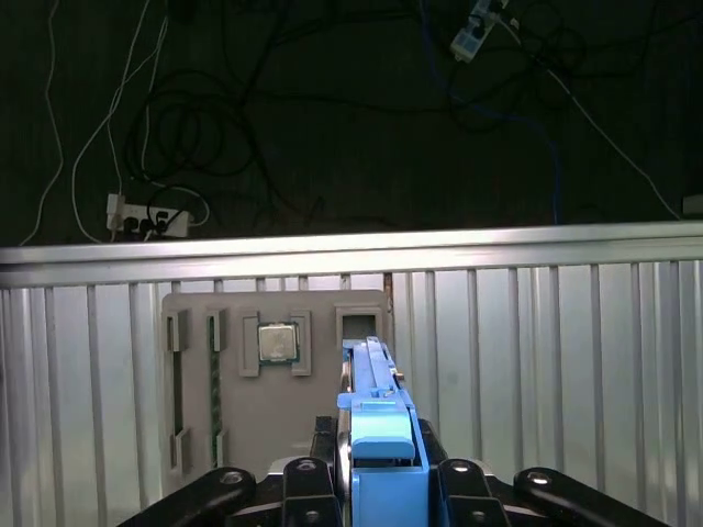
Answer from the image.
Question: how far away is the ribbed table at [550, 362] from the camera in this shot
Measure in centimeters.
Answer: I'd estimate 41.7 cm.

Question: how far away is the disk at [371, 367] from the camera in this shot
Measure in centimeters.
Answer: I'd estimate 19.2 cm.

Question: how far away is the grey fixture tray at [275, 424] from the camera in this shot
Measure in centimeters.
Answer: I'd estimate 40.4 cm.

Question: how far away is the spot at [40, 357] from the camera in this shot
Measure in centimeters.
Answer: I'd estimate 40.4 cm.

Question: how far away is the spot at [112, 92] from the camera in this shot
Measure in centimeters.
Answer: I'd estimate 123.9 cm.

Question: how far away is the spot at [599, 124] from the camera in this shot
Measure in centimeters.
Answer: I'd estimate 126.8 cm.

